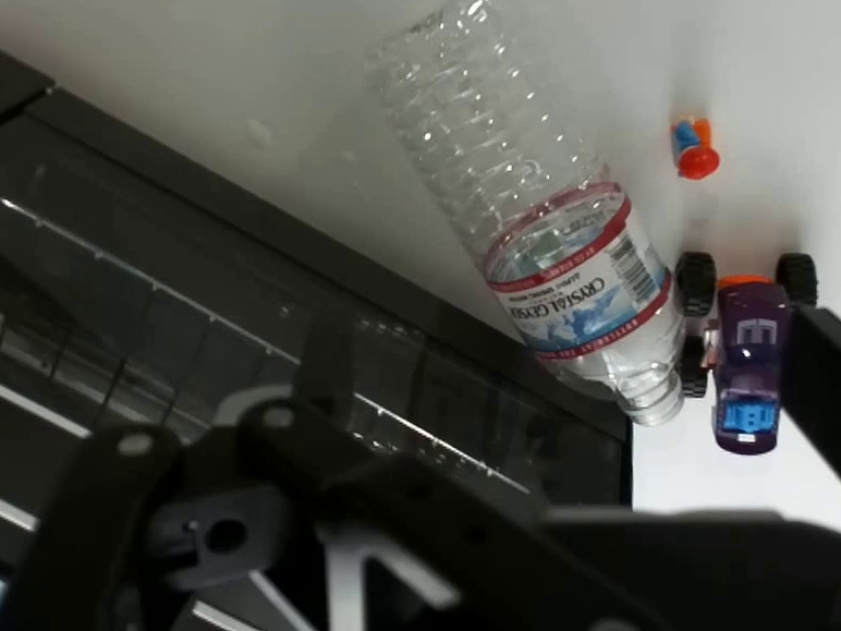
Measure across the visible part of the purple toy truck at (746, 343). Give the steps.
Physical size ≈ 7.3 cm
Edges: (746, 276), (746, 453)
Size in pixels = 453 - 276 = 177 px
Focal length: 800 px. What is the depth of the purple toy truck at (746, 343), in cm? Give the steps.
Distance from the camera = focal length · physical size / size in pixels = 800 · 7.3 / 177 = 33.0 cm
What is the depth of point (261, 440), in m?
0.109
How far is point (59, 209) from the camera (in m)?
0.303
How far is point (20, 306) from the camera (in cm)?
27.1
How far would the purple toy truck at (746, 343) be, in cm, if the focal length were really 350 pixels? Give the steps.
Distance from the camera = focal length · physical size / size in pixels = 350 · 7.3 / 177 = 14.4 cm
